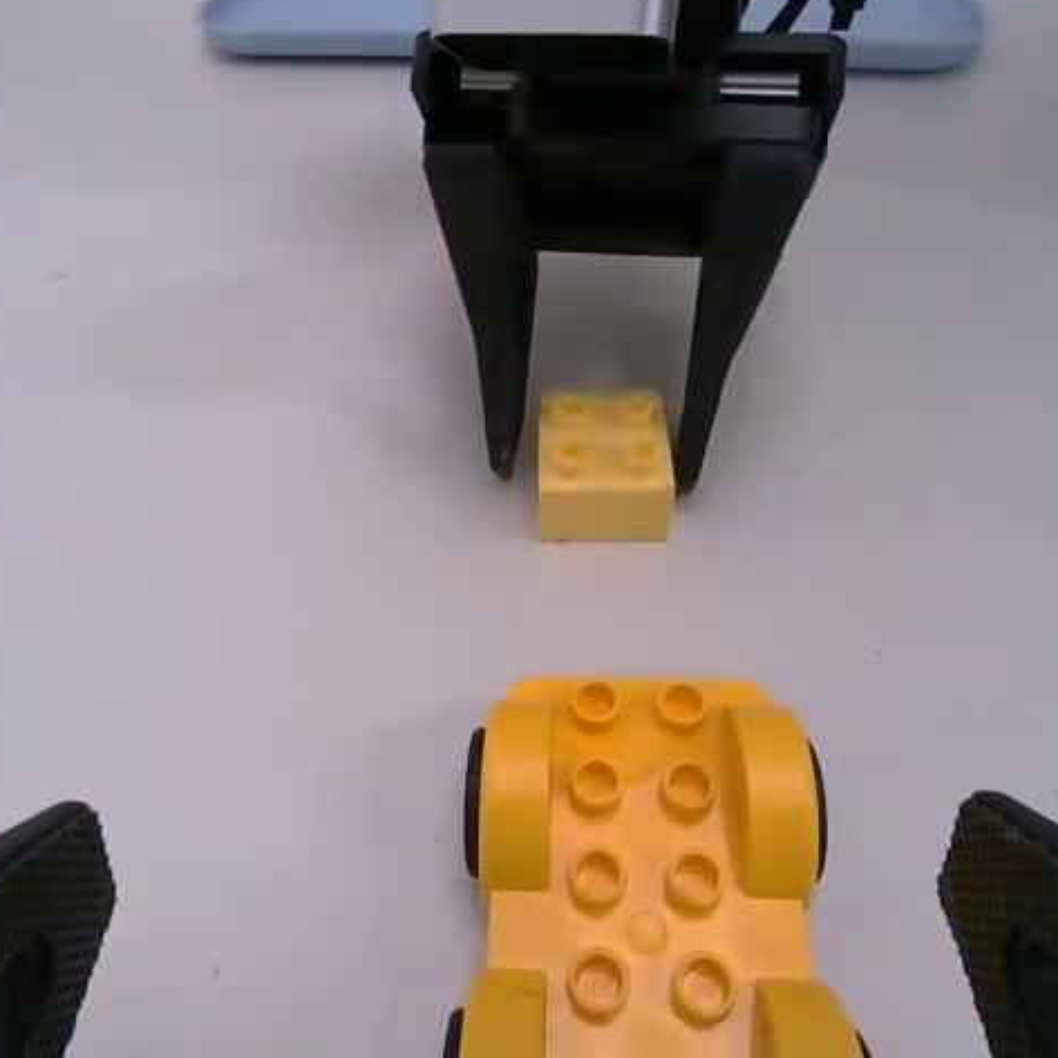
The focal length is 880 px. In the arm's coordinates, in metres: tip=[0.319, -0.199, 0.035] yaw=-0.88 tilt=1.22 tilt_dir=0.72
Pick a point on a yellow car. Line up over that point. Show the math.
Yellow car: pixel (647, 828)
Going straight down, the gripper lands at: (557, 982)
Error right in the image ≈ 0.016 m
Error up in the image ≈ 0.024 m
Image right, in the arm's axes = (cos(yaw), sin(yaw)) = (cos(-0.88), sin(-0.88)) = (0.637, -0.771)
Image up, in the arm's axes = (-sin(yaw), cos(yaw)) = (0.771, 0.637)
Move = error right * image right + error up * image up = 0.016 * (0.637, -0.771) + 0.024 * (0.771, 0.637) = (0.029, 0.003) m
Target = tip + move = (0.319, -0.199) + (0.029, 0.003) = (0.348, -0.196) m
Length of the move = sqrt(0.029^2 + 0.003^2) = 0.029 m
Lined up before the move (within 0.02 m)? 0.029 >= 0.02, so no
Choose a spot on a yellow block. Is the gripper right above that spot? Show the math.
Yellow block: pixel (607, 470)
Going straight down, the gripper lands at: (557, 982)
Error right in the image ≈ 0.014 m
Error up in the image ≈ 0.113 m
Image right, in the arm's axes = (cos(yaw), sin(yaw)) = (cos(-0.88), sin(-0.88)) = (0.637, -0.771)
Image up, in the arm's axes = (-sin(yaw), cos(yaw)) = (0.771, 0.637)
Move = error right * image right + error up * image up = 0.014 * (0.637, -0.771) + 0.113 * (0.771, 0.637) = (0.096, 0.061) m
Target = tip + move = (0.319, -0.199) + (0.096, 0.061) = (0.415, -0.138) m
Length of the move = sqrt(0.096^2 + 0.061^2) = 0.114 m
Lined up (within 0.02 m)? 0.114 >= 0.02, so no
